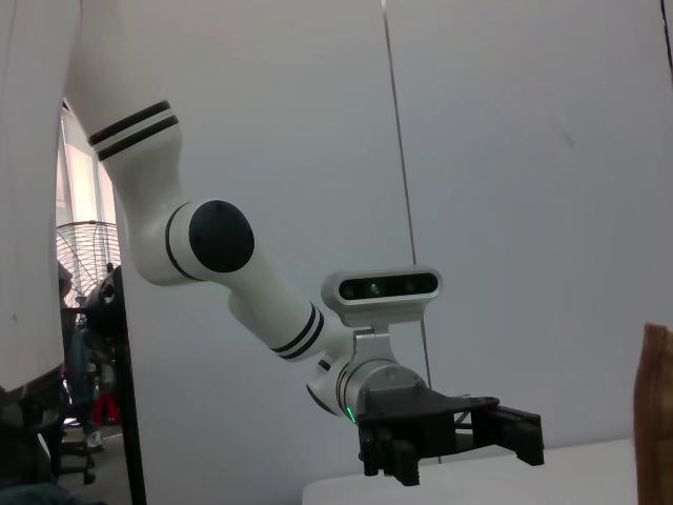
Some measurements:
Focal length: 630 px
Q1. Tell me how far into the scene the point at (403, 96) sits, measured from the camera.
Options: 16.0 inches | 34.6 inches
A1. 34.6 inches

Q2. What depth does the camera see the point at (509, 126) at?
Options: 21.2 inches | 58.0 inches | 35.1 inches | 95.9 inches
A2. 35.1 inches

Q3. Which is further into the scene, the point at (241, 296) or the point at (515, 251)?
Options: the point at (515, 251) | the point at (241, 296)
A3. the point at (515, 251)

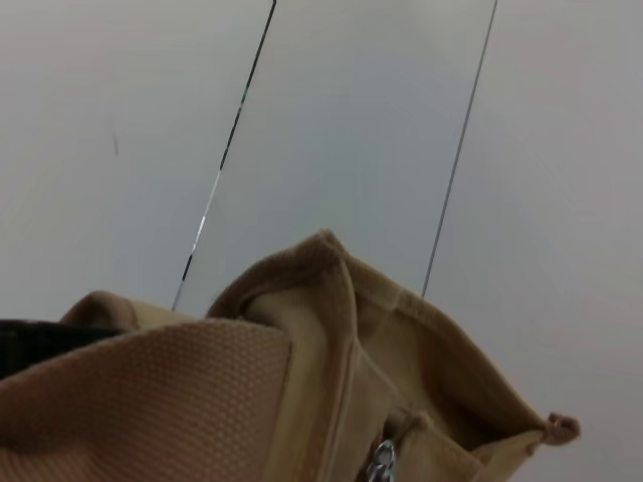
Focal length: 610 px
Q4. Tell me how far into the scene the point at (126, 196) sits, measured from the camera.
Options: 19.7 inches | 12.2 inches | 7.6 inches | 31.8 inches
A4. 31.8 inches

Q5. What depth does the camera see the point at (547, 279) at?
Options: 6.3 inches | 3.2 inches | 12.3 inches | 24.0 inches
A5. 24.0 inches

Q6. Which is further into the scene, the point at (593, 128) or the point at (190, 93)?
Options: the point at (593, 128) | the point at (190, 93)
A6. the point at (190, 93)

